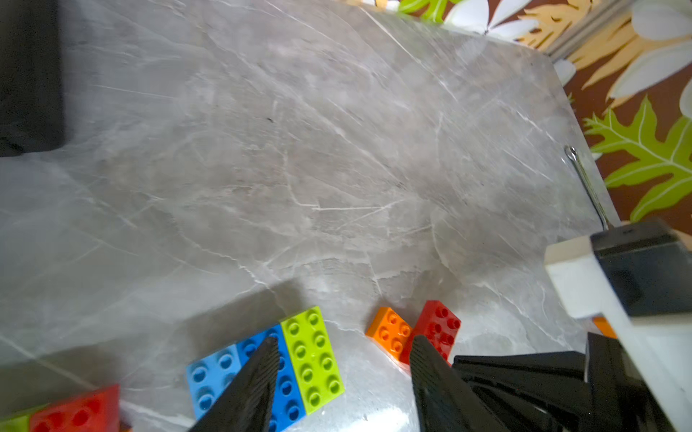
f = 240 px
what move in the camera's directions, left/right, up/down and forward/back, gets the green brick located at x=318, y=377 to where the orange brick located at x=387, y=332 is?
Answer:
0.06 meters right, then 0.01 meters up, then 0.05 meters forward
If the gripper fingers can only open to 0.02 meters, is the green brick located at x=318, y=377 narrow enough to fit between them?
Answer:
no
